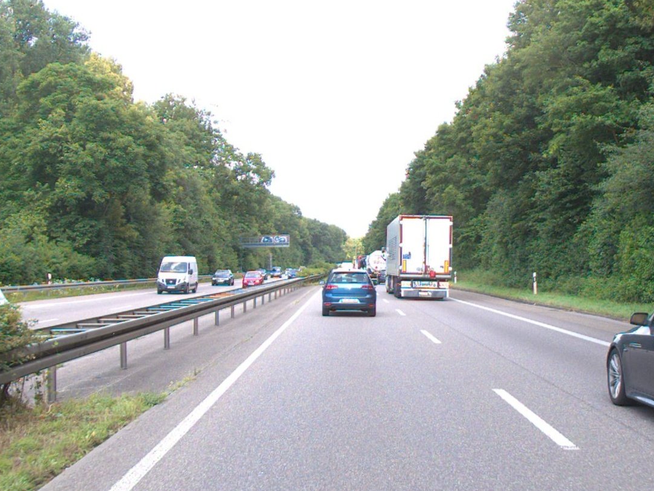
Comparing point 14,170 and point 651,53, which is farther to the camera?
point 14,170

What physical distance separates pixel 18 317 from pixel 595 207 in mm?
35617

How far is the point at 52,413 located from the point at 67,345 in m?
1.86

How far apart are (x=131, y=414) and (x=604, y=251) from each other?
36.0 meters

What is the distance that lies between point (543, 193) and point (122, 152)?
3222 cm

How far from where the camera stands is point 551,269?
5423 cm

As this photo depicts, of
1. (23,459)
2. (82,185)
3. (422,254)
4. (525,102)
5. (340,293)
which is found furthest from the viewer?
(82,185)

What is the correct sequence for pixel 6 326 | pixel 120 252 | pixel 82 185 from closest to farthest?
1. pixel 6 326
2. pixel 82 185
3. pixel 120 252

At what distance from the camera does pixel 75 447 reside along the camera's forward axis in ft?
26.5

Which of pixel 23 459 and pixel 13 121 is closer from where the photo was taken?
pixel 23 459

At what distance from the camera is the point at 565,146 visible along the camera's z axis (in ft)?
151

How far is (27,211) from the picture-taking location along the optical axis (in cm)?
7030

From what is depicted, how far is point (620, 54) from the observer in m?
44.4

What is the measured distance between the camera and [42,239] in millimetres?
60807

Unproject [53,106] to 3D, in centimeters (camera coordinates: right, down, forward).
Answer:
(-2020, -978, 7315)

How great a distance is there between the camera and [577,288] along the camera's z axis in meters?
45.2

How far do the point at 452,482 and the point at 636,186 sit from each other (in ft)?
111

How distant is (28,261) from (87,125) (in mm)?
17015

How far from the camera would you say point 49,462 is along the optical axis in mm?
7265

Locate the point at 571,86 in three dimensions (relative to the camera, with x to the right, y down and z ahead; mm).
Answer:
(11271, -6996, 44699)

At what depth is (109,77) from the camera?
261 ft

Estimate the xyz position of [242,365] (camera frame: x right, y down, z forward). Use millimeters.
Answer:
(-1286, 1743, 14842)

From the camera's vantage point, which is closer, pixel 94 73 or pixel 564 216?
pixel 564 216
